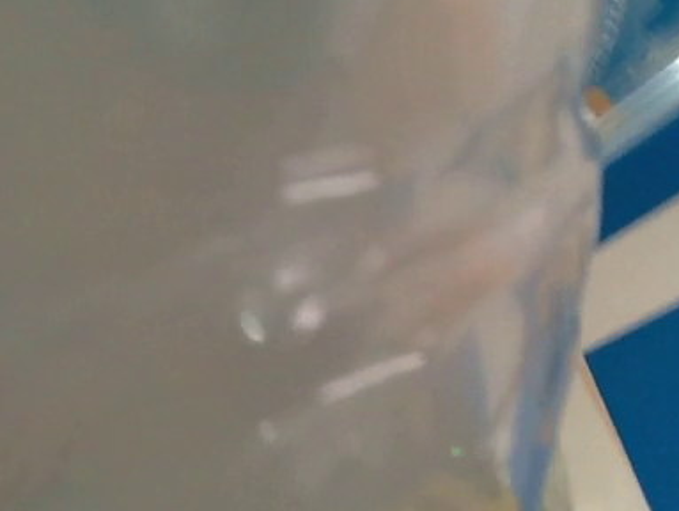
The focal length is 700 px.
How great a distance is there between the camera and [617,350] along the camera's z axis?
85.2 cm

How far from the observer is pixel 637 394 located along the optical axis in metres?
0.825

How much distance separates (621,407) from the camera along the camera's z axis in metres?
0.835

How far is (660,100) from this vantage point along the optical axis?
84.7 centimetres

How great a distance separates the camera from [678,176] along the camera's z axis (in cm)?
83.4

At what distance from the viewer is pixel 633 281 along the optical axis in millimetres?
852

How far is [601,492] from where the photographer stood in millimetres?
834

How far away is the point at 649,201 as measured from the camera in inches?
33.65

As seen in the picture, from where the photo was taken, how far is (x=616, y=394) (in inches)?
33.21
